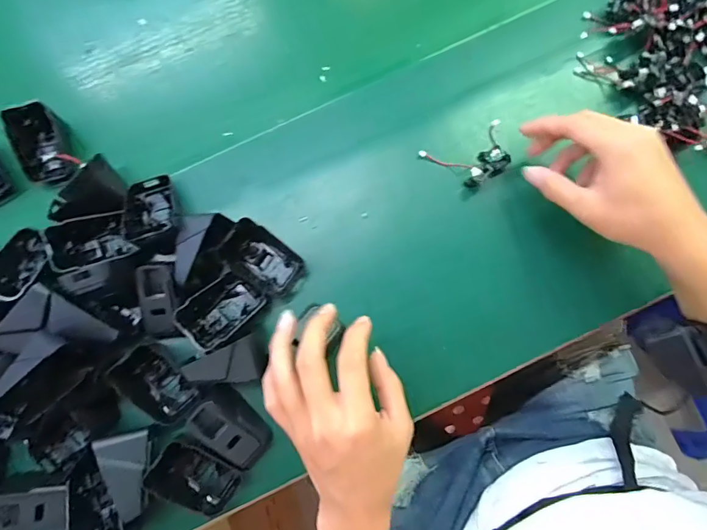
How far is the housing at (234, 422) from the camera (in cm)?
35.8
